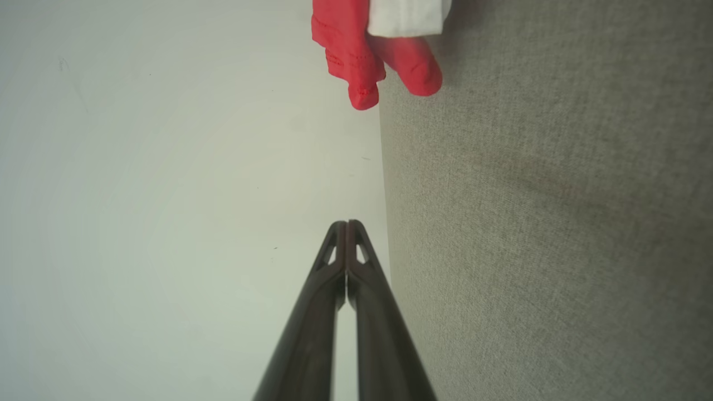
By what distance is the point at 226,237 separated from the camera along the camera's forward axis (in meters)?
0.588

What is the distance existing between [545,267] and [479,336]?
0.265 feet

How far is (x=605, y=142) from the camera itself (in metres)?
0.087

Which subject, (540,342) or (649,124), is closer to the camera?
(649,124)

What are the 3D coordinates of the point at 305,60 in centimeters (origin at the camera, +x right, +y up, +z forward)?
(-9.1, 28.5, 47.5)

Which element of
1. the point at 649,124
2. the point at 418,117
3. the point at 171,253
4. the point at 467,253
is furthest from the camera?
the point at 171,253

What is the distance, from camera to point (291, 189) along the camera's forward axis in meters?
0.570

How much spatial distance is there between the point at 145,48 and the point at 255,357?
684 mm

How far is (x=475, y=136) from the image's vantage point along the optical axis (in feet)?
0.479

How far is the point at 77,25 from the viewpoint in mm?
400

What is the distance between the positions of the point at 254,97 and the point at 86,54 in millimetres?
271

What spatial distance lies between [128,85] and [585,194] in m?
0.627

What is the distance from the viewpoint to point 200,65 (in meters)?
0.458

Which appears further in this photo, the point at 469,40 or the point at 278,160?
the point at 278,160

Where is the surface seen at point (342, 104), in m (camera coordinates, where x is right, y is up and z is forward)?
(-0.028, 0.224, 0.517)

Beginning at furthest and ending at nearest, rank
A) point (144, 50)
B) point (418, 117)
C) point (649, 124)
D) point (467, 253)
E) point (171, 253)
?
point (171, 253), point (144, 50), point (418, 117), point (467, 253), point (649, 124)

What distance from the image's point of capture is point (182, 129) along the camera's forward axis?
0.496m

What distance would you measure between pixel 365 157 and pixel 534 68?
470 millimetres

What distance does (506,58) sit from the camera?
11.7 cm

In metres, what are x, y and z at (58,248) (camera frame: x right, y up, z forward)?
(-0.593, -0.051, 0.514)

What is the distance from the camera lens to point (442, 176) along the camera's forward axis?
0.193m

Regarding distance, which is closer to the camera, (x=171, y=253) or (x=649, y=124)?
(x=649, y=124)

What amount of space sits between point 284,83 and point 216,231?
33.0cm
